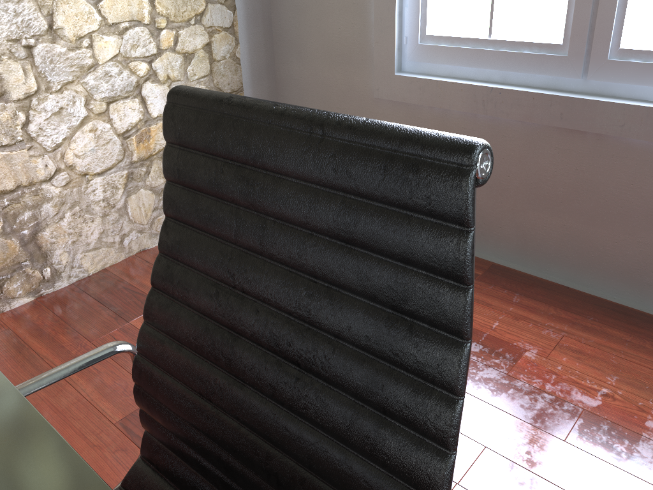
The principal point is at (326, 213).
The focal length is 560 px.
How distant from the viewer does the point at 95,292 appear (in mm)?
2189

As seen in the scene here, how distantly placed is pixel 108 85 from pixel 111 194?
1.43ft

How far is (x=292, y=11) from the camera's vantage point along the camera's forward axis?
8.60ft

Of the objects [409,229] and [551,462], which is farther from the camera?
[551,462]

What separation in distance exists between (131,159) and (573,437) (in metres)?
1.87

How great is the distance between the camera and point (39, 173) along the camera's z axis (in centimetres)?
206

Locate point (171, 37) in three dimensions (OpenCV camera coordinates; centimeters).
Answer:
(-64, -72, 232)

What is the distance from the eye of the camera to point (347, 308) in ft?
1.87

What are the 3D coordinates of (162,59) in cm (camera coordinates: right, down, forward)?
(-67, -63, 231)

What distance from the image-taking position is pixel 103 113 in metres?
2.19

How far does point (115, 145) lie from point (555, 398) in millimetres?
1815

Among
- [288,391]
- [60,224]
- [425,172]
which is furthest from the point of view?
[60,224]

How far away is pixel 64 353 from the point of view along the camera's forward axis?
6.09ft

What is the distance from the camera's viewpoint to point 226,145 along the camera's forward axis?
2.08ft

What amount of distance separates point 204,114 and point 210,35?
1.96m

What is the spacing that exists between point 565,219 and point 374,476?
176 cm

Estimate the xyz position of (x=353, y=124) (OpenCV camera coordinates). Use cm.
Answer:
(3, -8, 53)

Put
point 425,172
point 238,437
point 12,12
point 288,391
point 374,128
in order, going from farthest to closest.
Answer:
1. point 12,12
2. point 238,437
3. point 288,391
4. point 374,128
5. point 425,172

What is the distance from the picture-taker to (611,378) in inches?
65.3

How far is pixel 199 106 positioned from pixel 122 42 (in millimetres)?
1723

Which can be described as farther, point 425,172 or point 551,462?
point 551,462

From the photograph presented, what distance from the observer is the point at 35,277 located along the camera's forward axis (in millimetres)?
2137

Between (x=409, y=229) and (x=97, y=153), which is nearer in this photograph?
(x=409, y=229)
